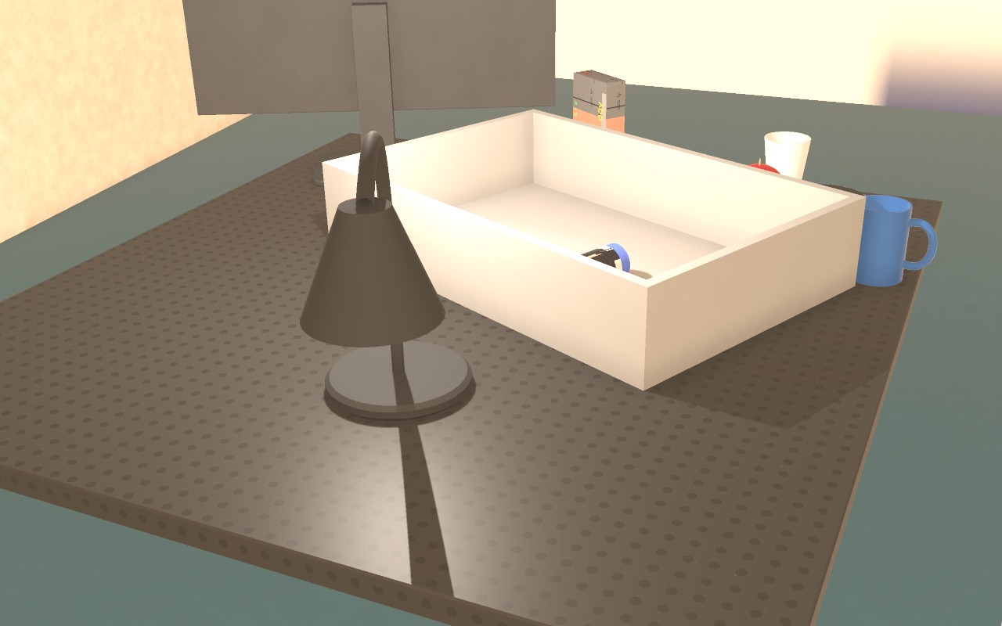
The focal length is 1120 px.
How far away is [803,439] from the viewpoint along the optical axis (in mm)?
1091

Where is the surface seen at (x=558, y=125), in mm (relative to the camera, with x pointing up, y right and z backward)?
(291, 89, -1731)

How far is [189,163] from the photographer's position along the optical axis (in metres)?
5.089

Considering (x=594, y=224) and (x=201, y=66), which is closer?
(x=594, y=224)

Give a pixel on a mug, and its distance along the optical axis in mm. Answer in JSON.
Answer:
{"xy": [888, 241], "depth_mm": 1393}

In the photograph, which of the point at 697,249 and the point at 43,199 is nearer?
the point at 697,249

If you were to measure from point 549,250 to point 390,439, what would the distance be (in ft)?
0.932

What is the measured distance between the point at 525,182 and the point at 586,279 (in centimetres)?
62.8

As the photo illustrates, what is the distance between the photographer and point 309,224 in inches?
65.70

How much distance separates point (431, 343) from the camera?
1.258 meters

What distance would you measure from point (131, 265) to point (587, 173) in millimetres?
681

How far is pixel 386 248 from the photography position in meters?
0.818

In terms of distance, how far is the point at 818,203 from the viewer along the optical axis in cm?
141.1

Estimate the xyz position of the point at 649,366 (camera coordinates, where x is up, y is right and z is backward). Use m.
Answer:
(-0.057, 0.157, -1.179)

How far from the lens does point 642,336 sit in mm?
1162

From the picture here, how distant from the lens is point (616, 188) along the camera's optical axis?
167.5 centimetres

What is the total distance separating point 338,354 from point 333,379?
3.85 inches

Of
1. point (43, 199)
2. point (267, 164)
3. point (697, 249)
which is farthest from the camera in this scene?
point (267, 164)
